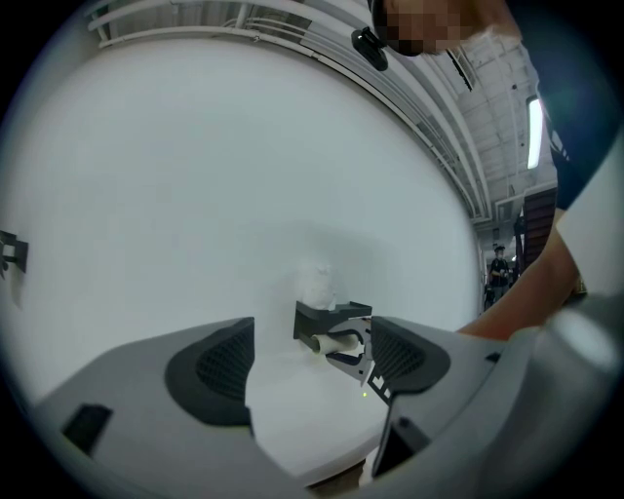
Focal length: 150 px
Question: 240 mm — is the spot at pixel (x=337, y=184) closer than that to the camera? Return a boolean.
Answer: False

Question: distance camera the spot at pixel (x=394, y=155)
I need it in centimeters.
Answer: 70.7 cm.

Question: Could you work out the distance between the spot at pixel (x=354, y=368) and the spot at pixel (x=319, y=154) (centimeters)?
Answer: 57.2 cm.

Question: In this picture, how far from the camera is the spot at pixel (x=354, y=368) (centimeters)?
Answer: 20.6 cm.

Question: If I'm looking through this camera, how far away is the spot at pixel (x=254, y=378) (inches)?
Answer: 10.3 in.

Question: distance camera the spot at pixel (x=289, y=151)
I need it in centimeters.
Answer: 38.8 cm.

